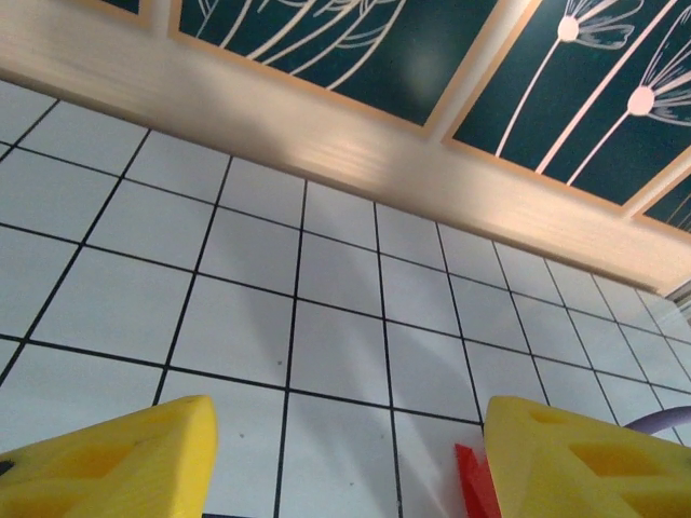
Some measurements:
Gripper needs to face the paper at (473, 486). What's the shift across and up/down, in mm? Answer: 111 mm right, 268 mm down
tcp to the paper at (473, 486) along the approach axis, how far
[mm] Answer: 176 mm
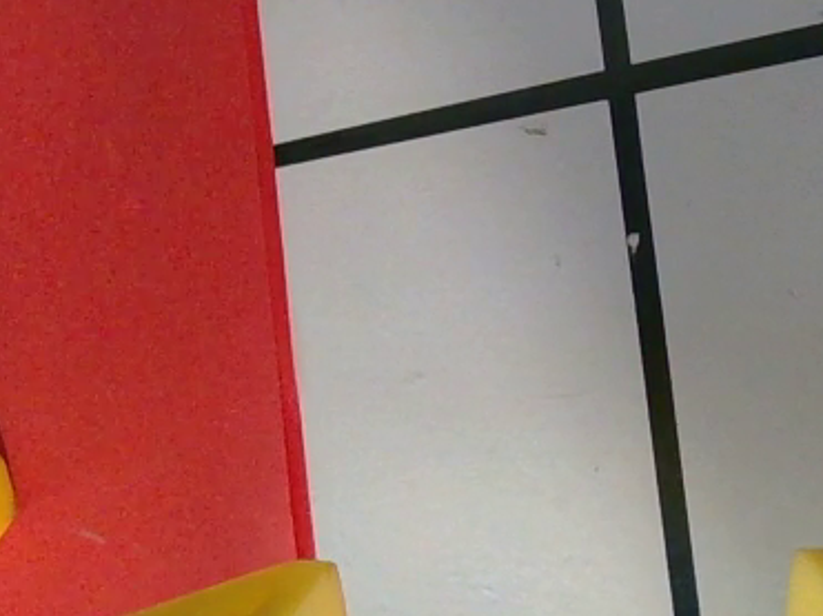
tcp to the sheet at (76, 293) along the approach axis, how far
[mm] Answer: 87 mm
